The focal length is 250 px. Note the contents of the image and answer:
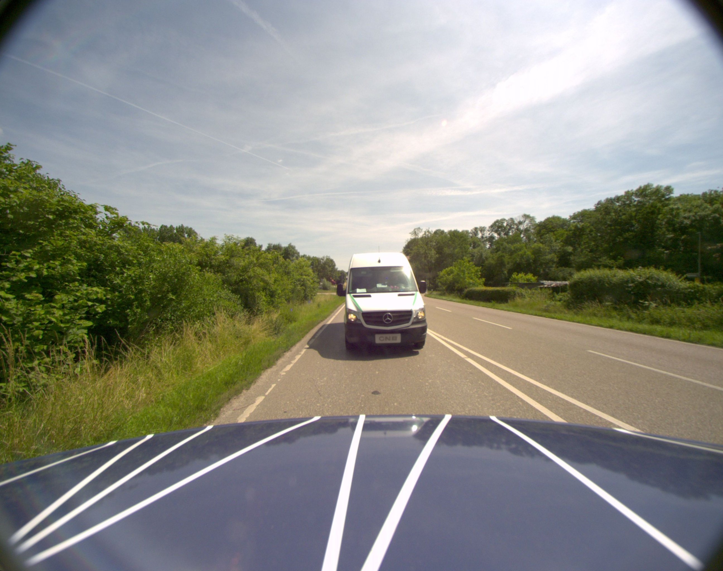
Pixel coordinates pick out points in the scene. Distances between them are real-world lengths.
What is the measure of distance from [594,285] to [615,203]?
177 feet

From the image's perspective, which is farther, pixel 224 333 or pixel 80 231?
pixel 224 333

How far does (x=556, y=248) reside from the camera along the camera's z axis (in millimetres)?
60624

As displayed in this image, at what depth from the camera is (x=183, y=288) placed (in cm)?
530

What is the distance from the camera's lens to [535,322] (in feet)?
36.1

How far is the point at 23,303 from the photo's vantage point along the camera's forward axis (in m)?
3.57

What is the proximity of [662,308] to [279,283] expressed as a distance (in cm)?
1825

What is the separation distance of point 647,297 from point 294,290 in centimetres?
1955

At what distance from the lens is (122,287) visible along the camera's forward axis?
221 inches

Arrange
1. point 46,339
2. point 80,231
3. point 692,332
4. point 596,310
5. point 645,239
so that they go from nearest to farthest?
point 46,339, point 80,231, point 692,332, point 596,310, point 645,239

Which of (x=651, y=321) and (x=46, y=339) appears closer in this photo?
(x=46, y=339)

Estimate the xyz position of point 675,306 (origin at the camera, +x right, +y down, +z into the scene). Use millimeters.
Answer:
(12049, 709, 9798)

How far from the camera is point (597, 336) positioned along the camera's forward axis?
8107mm

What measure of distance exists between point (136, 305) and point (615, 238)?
219 ft

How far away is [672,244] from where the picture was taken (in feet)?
127

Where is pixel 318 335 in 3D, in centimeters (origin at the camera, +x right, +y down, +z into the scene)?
(-153, 163, 874)

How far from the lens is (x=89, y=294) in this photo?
15.6 ft

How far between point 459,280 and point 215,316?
3127 centimetres

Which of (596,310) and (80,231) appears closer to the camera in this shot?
(80,231)

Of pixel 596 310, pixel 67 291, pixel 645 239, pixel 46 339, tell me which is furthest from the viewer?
pixel 645 239

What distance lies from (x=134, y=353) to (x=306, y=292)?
16.8 meters

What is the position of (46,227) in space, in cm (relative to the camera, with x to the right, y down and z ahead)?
(-483, -92, 387)

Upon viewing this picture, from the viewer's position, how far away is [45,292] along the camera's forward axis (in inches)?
152
